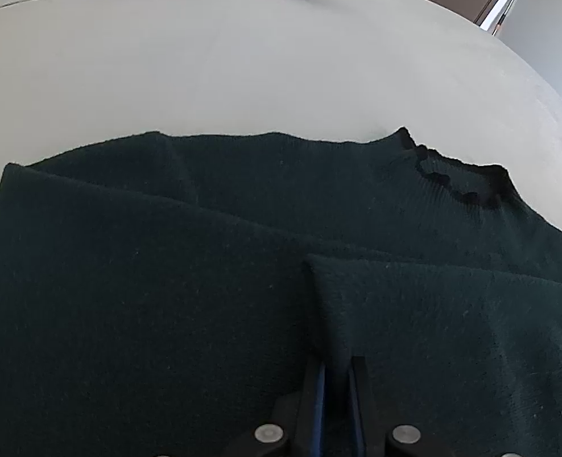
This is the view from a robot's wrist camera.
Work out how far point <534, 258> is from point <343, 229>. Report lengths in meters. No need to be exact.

About 0.15 meters, straight-line.

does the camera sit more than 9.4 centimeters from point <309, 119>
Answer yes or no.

yes

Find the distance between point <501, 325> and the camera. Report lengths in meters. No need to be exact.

Its depth is about 0.13 meters.

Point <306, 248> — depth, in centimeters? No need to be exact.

Roughly 14 centimeters from the viewpoint.

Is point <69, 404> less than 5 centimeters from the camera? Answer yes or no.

no

